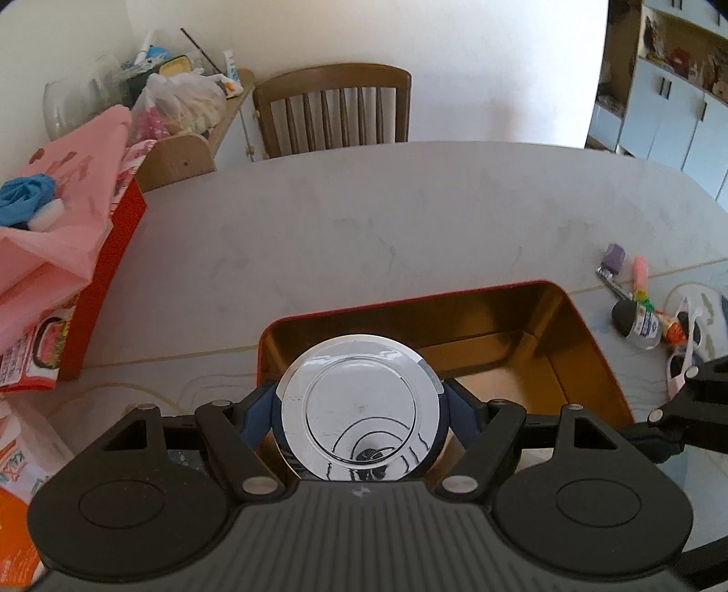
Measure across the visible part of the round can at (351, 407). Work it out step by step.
True span ≈ 7.0 cm
Endpoints: (275, 407), (447, 407)
Span in pixels = 447 - 275 = 172 px
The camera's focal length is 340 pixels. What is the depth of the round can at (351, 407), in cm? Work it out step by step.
Depth = focal length * true span / span in pixels = 340 * 7.0 / 172 = 13.8 cm
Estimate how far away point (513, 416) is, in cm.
8.9
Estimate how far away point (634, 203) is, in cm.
35.5
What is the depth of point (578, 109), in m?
1.002
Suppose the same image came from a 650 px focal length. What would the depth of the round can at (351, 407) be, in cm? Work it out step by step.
Depth = focal length * true span / span in pixels = 650 * 7.0 / 172 = 26.5 cm
